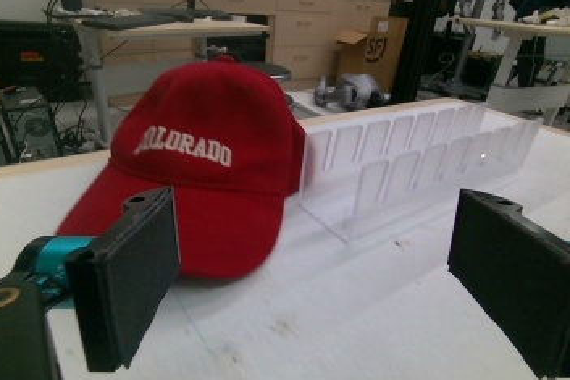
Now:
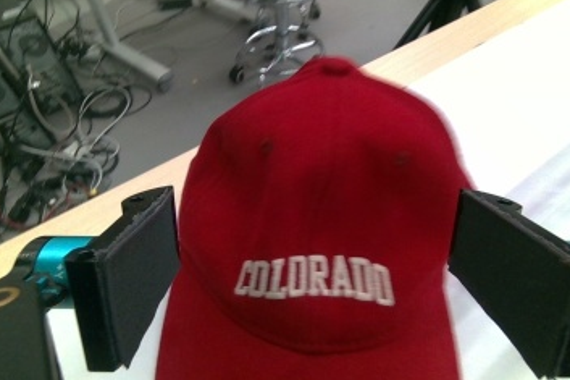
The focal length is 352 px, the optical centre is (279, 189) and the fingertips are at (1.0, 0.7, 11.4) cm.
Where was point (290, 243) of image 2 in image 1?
[172, 123]
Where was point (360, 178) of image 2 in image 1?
[220, 96]
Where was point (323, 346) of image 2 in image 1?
[180, 180]
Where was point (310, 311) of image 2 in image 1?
[176, 158]
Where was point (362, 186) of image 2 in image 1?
[220, 101]
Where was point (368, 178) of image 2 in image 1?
[225, 97]
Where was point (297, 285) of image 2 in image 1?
[172, 144]
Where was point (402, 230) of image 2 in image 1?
[244, 132]
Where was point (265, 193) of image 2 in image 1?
[164, 96]
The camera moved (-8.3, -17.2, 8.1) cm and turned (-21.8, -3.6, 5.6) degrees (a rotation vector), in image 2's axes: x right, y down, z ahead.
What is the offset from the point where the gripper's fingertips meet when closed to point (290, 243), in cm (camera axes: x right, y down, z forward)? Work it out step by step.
Same point in image 1: (172, 123)
Lens distortion: small
Corrected for the turn = (172, 123) rotated by (21.8, 3.6, -5.6) degrees = (168, -19)
Parallax in y = -19 - 243 = -262 px
Pixels from centre = -19 - 189 = -208 px
Depth = (focal length × move down - pixels from centre × move ahead) / parallax = (352 × (-17.2) - (-208) × 8.1) / (-262) = (-6054.4 - (-1684.8)) / (-262) = -4369.6 / (-262) = 16.7 cm
Right of the camera = (x - centre x) × depth / focal length = (290 - 279) × 16.7 / 352 = 0.5 cm
Down from the camera = (y - centre y) × depth / focal length = (243 - 189) × 16.7 / 352 = 2.6 cm
Offset = (right, down, depth) - fingertips = (0.5, 2.6, 16.7) - (1.0, 0.7, 11.4) = (-0.5, 1.9, 5.3) cm
Would closing now pinch that exact spot? no
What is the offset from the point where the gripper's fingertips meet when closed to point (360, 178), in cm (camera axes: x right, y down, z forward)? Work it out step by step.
Same point in image 1: (220, 96)
Lens distortion: small
Corrected for the turn = (220, 96) rotated by (21.8, 3.6, -5.6) degrees = (216, -63)
Parallax in y = -63 - 178 = -241 px
Pixels from centre = -63 - 189 = -252 px
Depth = (focal length × move down - pixels from centre × move ahead) / parallax = (352 × (-17.2) - (-252) × 8.1) / (-241) = (-6054.4 - (-2041.2)) / (-241) = -4013.2 / (-241) = 16.7 cm
Right of the camera = (x - centre x) × depth / focal length = (360 - 279) × 16.7 / 352 = 3.8 cm
Down from the camera = (y - centre y) × depth / focal length = (178 - 189) × 16.7 / 352 = -0.5 cm
Offset = (right, down, depth) - fingertips = (3.8, -0.5, 16.7) - (1.0, 0.7, 11.4) = (2.8, -1.2, 5.3) cm
Would closing now pinch that exact spot? no
